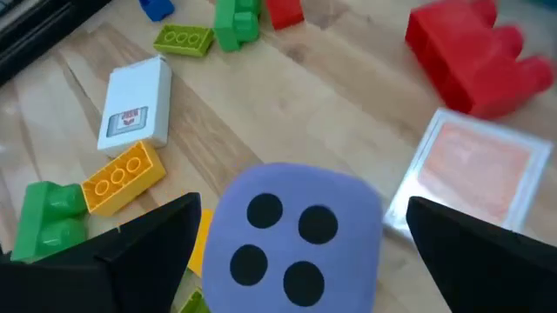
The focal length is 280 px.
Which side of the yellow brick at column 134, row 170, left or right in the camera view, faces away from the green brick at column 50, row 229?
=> right
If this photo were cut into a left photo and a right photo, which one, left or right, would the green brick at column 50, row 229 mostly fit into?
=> left
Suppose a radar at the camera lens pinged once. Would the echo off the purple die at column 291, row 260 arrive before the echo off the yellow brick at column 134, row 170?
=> yes
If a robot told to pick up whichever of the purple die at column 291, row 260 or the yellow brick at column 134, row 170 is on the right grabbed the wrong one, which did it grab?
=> the yellow brick
